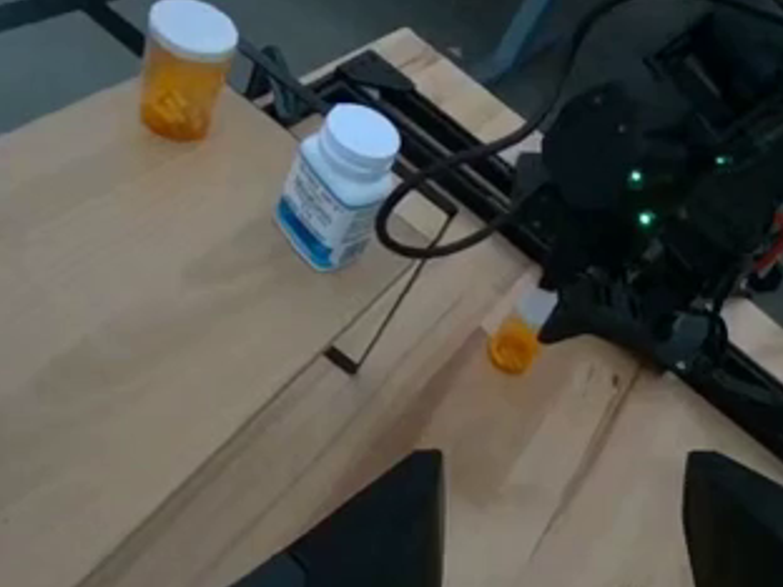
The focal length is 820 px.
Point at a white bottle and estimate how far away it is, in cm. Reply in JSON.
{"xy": [337, 184], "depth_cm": 41.3}
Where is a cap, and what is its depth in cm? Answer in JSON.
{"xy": [186, 26], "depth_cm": 42.5}
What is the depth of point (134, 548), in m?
0.47
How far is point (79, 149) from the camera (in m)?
0.43
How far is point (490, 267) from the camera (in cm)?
75.5
